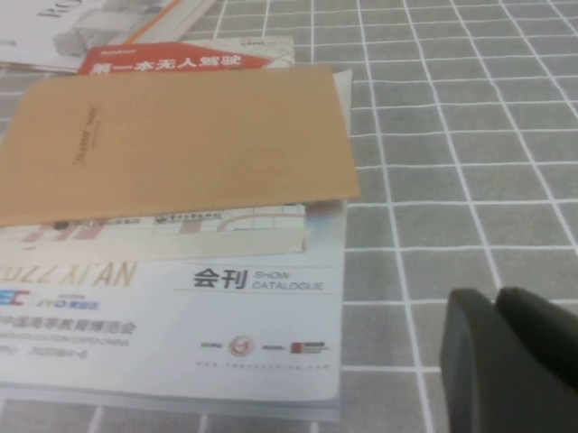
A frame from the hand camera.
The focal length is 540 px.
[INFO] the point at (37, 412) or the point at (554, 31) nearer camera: The point at (37, 412).
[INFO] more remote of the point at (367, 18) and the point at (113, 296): The point at (367, 18).
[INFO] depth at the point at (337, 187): 29.0 centimeters.
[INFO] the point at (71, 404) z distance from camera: 24.6 centimeters.
